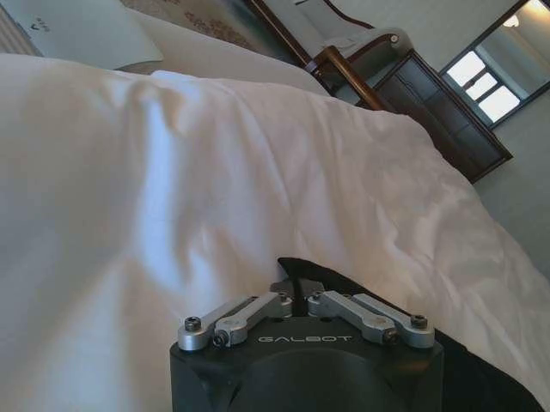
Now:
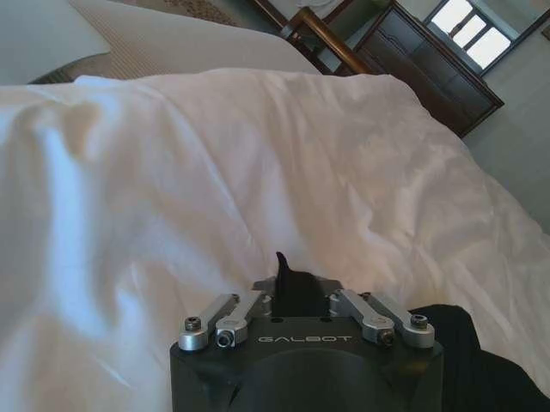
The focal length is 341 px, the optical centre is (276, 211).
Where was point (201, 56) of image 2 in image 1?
[235, 77]
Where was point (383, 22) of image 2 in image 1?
[401, 69]
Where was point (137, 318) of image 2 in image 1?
[206, 279]
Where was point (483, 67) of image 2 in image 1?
[493, 120]
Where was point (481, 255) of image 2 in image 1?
[494, 291]
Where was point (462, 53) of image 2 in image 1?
[474, 105]
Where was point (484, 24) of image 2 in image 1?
[495, 82]
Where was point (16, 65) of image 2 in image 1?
[80, 61]
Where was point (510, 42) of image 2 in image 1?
[519, 101]
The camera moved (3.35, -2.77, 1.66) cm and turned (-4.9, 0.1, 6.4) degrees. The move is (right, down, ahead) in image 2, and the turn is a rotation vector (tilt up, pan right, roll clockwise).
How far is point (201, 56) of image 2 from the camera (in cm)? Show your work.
In image 1: (235, 77)
Lens distortion: small
Without the rotation = (235, 77) rotated by (4.9, -0.1, -6.4) degrees = (216, 48)
Parallax in x = 216 − 201 = 15 px
Pixels from centre = 216 − 276 = -60 px
Depth = (focal length × move right − pixels from centre × move ahead) / parallax = (341 × 3.35 − (-60) × 1.66) / 15 = (1142.35 − (-99.6)) / 15 = 1241.95 / 15 = 82.8 cm
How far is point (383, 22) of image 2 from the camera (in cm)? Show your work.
In image 1: (401, 69)
Lens distortion: small
Without the rotation = (401, 69) rotated by (4.9, -0.1, -6.4) degrees = (387, 20)
Parallax in x = 387 − 383 = 4 px, too small to triangulate
Estimated depth ≈ 261.2 cm
